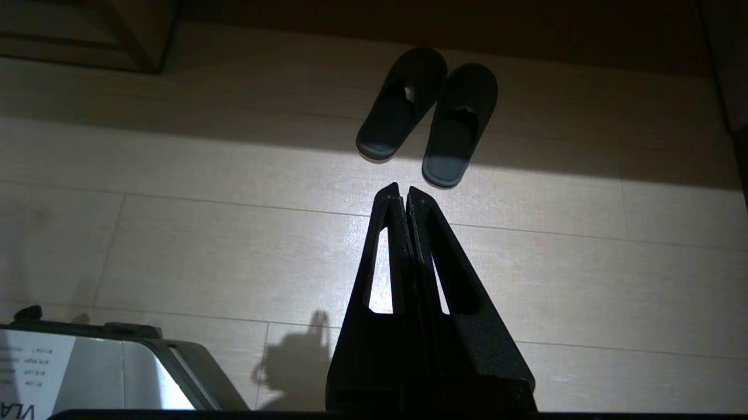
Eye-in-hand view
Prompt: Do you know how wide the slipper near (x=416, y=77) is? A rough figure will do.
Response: Roughly 10cm.

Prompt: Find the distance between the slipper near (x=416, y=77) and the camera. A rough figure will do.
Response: About 72cm from the camera.

